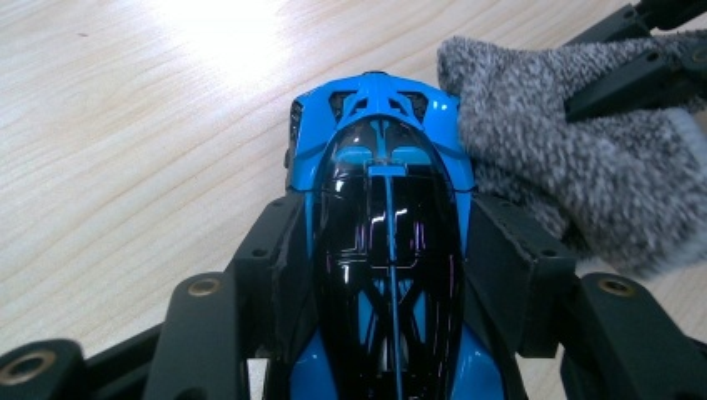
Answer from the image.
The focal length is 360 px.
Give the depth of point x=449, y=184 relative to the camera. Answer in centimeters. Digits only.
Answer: 10.2
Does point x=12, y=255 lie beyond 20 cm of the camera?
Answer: no
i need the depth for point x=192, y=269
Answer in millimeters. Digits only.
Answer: 130
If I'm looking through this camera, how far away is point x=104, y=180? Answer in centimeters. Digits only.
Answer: 14.5
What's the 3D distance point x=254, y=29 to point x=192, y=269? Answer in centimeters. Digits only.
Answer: 12.9
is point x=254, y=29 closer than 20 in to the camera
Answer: yes
